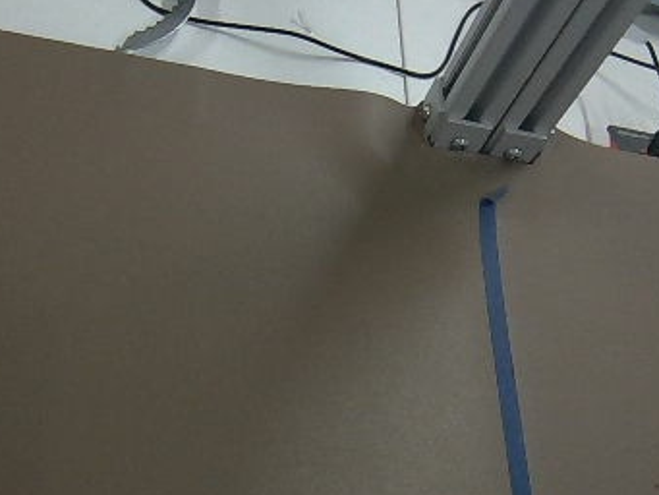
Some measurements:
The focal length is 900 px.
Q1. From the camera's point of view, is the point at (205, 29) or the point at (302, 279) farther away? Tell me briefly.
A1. The point at (205, 29).

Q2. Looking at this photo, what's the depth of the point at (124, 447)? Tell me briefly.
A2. Depth: 36.2 cm.

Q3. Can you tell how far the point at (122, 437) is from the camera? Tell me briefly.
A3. It's roughly 36.3 cm from the lens.

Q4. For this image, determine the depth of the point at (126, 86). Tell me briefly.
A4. It's about 46.9 cm away.

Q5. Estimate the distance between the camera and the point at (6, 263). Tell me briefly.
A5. The point at (6, 263) sits about 39.3 cm away.

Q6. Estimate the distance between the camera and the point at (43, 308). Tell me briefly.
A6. 38.6 cm or so.

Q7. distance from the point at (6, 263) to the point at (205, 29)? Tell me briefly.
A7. Straight line: 31.6 cm.

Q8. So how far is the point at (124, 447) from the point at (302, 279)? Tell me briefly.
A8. It comes to 12.1 cm.

